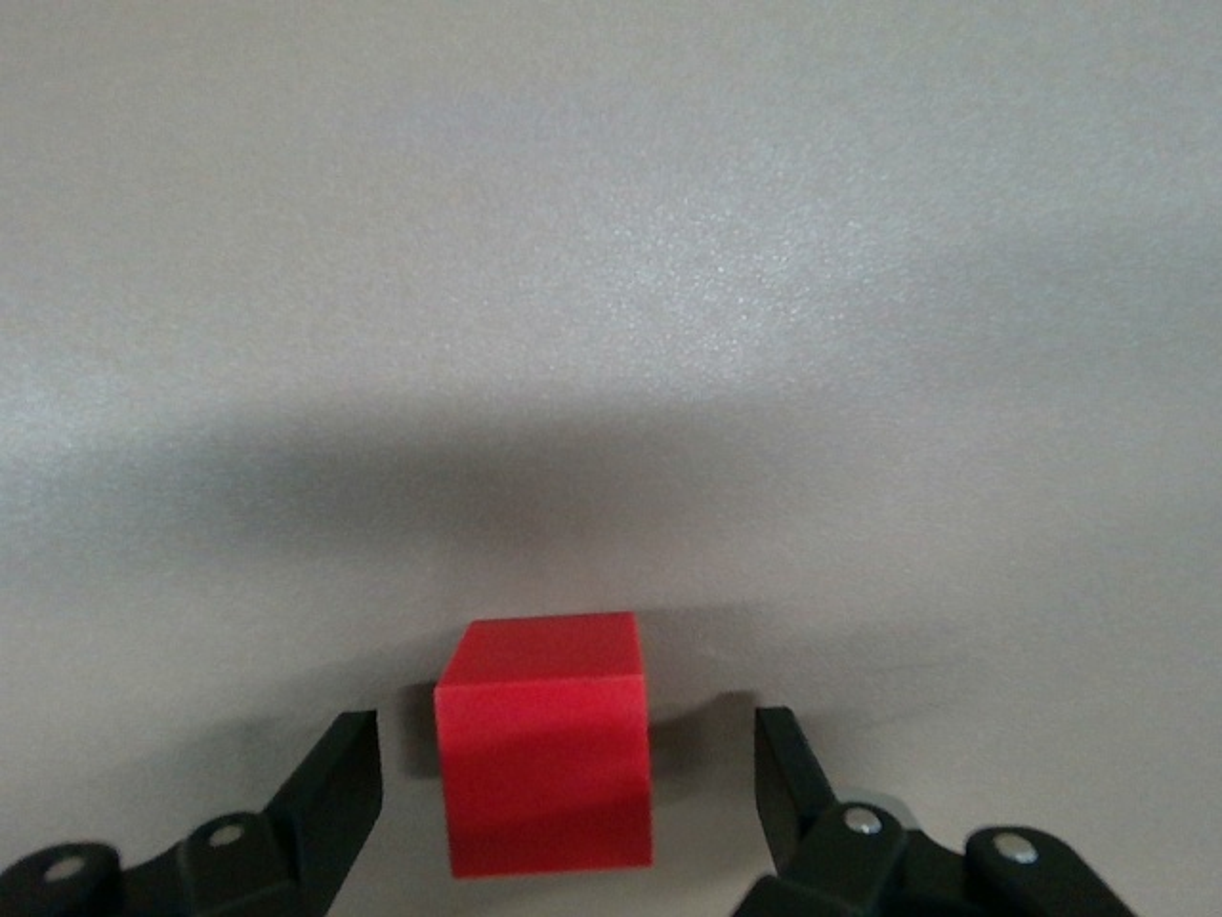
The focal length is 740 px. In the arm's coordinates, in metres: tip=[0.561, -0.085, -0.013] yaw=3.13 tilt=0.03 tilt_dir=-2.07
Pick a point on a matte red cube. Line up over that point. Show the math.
Matte red cube: pixel (547, 744)
Where the gripper would land: (566, 730)
Gap right in the picture: about -0.001 m
Gap up in the picture: about 0.017 m
Picture right, in the arm's axes = (cos(yaw), sin(yaw)) = (cos(3.13), sin(3.13)) = (-1.000, 0.012)
Picture up, in the arm's axes = (-sin(yaw), cos(yaw)) = (-0.012, -1.000)
Move = gap right * picture right + gap up * picture up = -0.001 * (-1.000, 0.012) + 0.017 * (-0.012, -1.000) = (0.001, -0.017) m
Target = tip + move = (0.561, -0.085) + (0.001, -0.017) = (0.562, -0.102) m
Length of the move = sqrt(0.001^2 + (-0.017)^2) = 0.017 m
Already lined up (within 0.02 m)? 0.017 < 0.02, so yes
